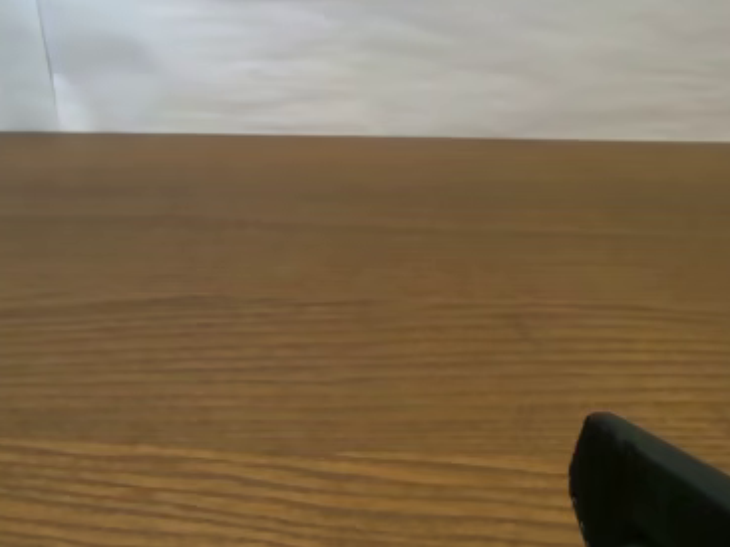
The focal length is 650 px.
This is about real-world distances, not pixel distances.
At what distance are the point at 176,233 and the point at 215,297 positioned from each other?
8.6 cm

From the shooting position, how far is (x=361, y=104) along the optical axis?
614mm

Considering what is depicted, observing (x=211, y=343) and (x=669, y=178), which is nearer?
(x=211, y=343)

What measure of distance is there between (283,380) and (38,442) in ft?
0.425

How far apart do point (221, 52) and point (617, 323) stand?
0.392m

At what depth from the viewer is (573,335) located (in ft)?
1.354

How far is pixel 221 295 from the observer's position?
0.413 m

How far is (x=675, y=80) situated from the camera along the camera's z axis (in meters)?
0.630

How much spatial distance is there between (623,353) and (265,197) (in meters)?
0.276

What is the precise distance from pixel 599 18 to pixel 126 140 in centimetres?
43.6

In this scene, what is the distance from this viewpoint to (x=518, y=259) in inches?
18.73

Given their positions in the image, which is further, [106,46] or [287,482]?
[106,46]

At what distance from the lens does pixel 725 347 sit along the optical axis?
41.8 cm

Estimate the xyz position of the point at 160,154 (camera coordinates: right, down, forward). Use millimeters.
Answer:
(-188, -109, 573)

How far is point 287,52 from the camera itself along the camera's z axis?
0.579m

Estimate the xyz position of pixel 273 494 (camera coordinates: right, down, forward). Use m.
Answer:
(-0.042, 0.100, 0.296)

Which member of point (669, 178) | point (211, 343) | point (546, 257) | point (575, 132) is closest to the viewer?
point (211, 343)

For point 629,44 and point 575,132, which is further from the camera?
point 575,132

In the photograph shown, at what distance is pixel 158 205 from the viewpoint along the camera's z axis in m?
0.499

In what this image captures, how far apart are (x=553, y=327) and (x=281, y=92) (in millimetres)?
332

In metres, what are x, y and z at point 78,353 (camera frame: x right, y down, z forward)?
(-0.165, 0.046, 0.356)

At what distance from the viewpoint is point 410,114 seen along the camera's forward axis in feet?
2.049

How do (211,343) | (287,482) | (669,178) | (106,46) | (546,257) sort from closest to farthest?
(287,482), (211,343), (546,257), (106,46), (669,178)
